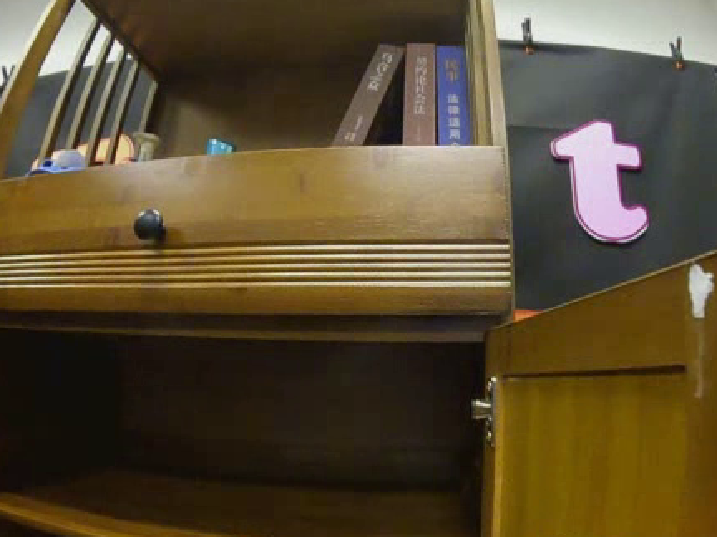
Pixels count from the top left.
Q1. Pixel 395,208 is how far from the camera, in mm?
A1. 425 mm

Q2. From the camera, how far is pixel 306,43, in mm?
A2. 886 mm

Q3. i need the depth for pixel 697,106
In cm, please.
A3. 106.2 cm

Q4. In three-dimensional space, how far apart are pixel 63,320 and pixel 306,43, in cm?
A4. 69.8 cm

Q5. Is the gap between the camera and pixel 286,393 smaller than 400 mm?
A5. Nope

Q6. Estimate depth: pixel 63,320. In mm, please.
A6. 446 mm

